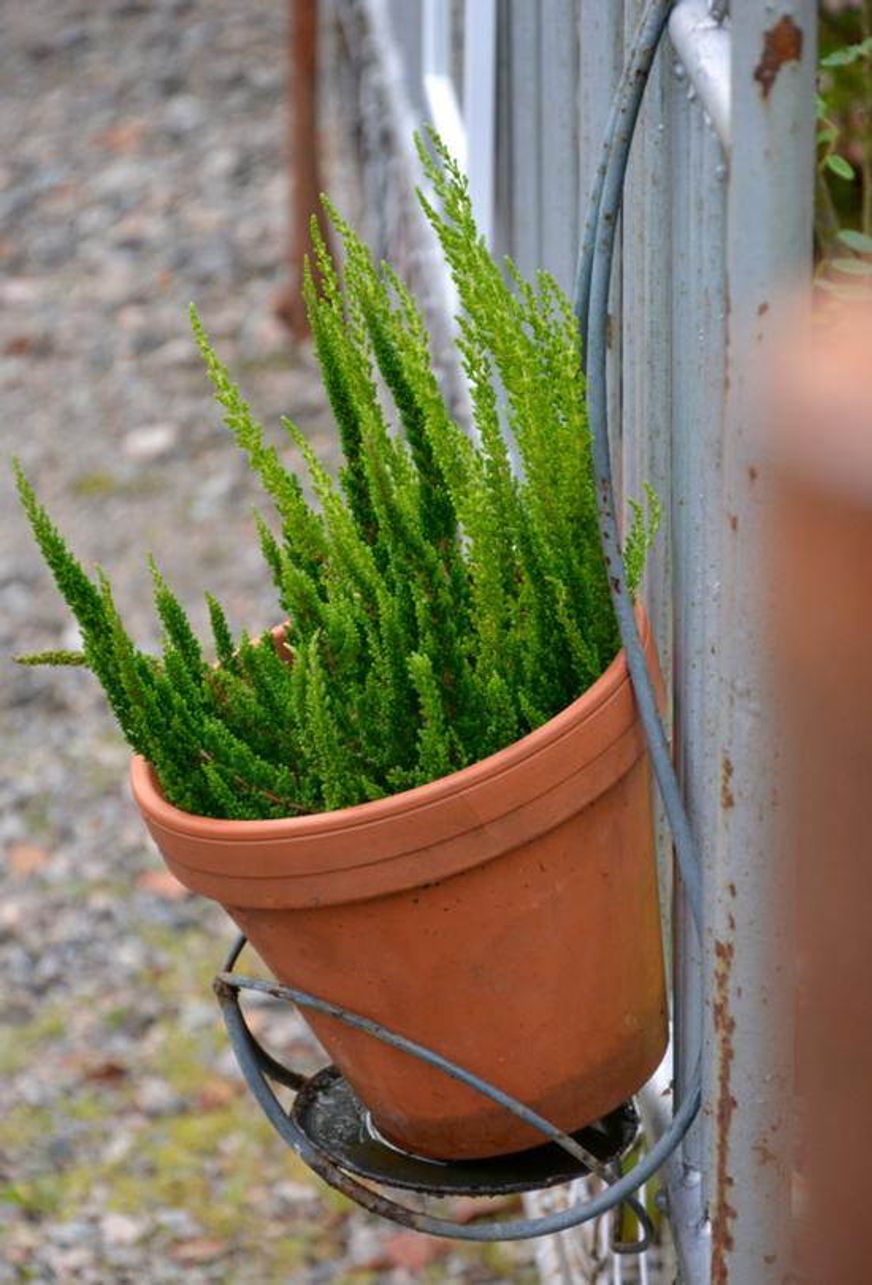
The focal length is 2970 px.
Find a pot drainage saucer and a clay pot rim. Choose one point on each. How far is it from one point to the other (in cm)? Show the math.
Pot drainage saucer: at (443, 1178), depth ~ 95.7 cm
Clay pot rim: at (387, 804), depth ~ 88.3 cm
Offset across the image ~ 12.6 cm
Depth offset = 95.7 - 88.3 = 7.4 cm
Total distance = sqrt(offset across the image**2 + depth offset**2) = sqrt(12.6**2 + 7.4**2) = 14.6 cm
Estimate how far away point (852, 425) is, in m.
0.739
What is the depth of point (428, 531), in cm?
95.4
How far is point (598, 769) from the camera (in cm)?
89.8
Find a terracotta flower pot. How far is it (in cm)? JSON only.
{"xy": [465, 924], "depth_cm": 90.2}
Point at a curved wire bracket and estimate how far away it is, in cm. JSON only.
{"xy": [381, 1203], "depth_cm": 93.1}
